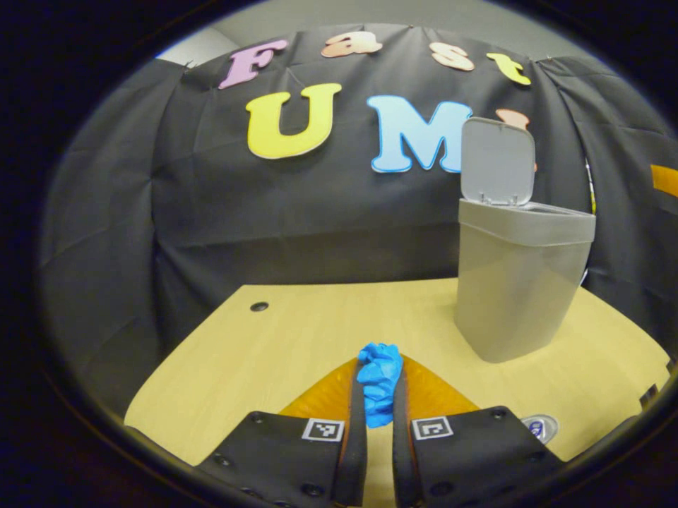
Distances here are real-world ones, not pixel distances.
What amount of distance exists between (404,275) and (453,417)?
706 millimetres

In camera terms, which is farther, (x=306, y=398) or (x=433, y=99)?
(x=433, y=99)

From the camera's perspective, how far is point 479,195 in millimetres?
398

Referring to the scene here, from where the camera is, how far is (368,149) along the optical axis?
0.646 meters

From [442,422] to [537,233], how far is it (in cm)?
29.0

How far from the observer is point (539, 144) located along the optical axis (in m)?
0.575

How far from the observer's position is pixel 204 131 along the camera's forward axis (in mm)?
657

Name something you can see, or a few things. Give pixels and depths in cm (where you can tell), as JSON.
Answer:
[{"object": "tabletop", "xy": [285, 346], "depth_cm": 45.5}, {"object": "pop can", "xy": [540, 427]}, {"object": "crumpled paper", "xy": [378, 383], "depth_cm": 9.8}, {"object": "garbage bin", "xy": [517, 282], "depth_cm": 24.6}]

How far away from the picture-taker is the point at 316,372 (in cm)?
37.0

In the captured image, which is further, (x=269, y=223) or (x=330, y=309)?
(x=269, y=223)

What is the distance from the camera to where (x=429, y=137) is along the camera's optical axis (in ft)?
2.028

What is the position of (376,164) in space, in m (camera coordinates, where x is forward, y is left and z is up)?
(0.656, -0.112, 0.322)

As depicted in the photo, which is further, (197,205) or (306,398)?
(197,205)

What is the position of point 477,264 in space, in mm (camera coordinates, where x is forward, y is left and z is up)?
(347, -245, -20)

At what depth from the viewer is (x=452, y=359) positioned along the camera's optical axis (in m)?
0.350

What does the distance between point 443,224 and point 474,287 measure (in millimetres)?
379

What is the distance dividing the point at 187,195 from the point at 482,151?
0.972 m

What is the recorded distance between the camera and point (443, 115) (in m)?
0.592
